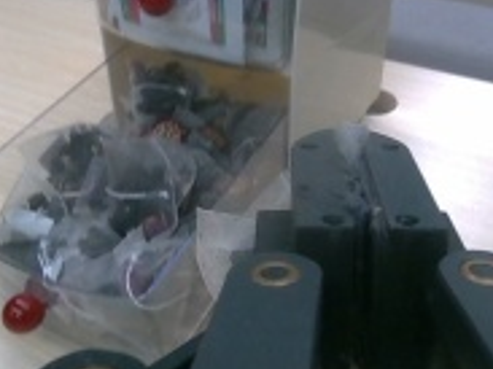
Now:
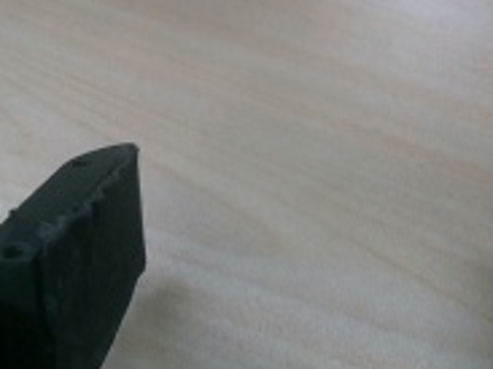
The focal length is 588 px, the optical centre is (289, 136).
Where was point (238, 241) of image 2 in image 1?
out of view
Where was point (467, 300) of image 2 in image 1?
out of view
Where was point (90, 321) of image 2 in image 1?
on the gripper
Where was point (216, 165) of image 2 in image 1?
out of view
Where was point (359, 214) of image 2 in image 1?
out of view
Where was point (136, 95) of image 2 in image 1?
out of view
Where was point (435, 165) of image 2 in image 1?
out of view
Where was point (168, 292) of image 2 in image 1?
out of view
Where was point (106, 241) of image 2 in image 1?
on the gripper
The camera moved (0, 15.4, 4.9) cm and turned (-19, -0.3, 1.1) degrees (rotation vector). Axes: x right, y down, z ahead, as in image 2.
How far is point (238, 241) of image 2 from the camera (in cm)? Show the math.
In image 1: out of view, so can't triangulate
Depth ≈ 11.6 cm
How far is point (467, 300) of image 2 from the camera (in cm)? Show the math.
In image 1: out of view, so can't triangulate
Depth ≈ 10.9 cm
